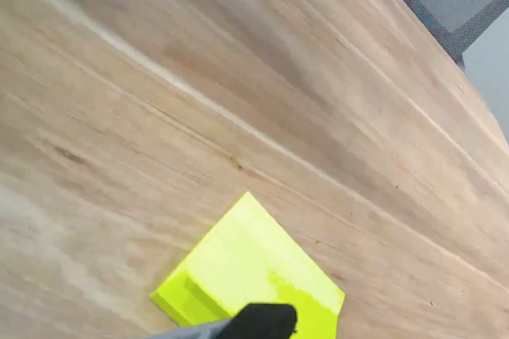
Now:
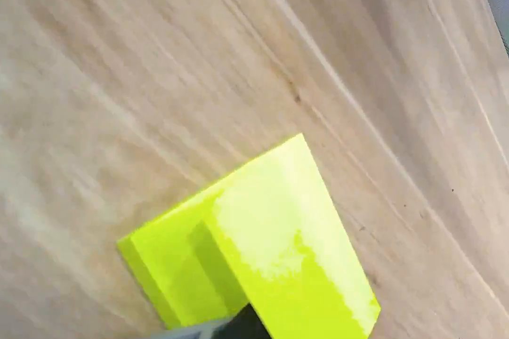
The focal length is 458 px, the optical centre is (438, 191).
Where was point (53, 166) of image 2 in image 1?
[102, 265]
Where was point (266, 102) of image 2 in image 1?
[217, 179]
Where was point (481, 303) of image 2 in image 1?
[449, 269]
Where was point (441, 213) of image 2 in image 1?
[390, 209]
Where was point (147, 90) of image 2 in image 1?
[139, 202]
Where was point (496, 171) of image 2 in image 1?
[442, 155]
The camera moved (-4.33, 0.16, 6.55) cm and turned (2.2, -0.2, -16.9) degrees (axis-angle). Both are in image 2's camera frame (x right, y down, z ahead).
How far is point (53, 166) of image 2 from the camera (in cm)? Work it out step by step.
In image 1: (102, 265)
Lens distortion: too large to triangulate
Depth by eye ≈ 8.3 cm
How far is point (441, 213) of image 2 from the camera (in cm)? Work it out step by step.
In image 1: (390, 209)
Lens distortion: small
With the camera's turn undone = (390, 209) rotated by (-2.2, 0.2, 16.9) degrees = (386, 212)
Shift in x = 386 - 441 = -55 px
Pixels from centre = 386 - 438 = -52 px
Depth = (focal length · move right - pixels from centre · move ahead) / shift = (458 · (-4.33) - (-52) · 6.55) / (-55) = (-1983.14 - (-340.6)) / (-55) = -1642.54 / (-55) = 29.9 cm
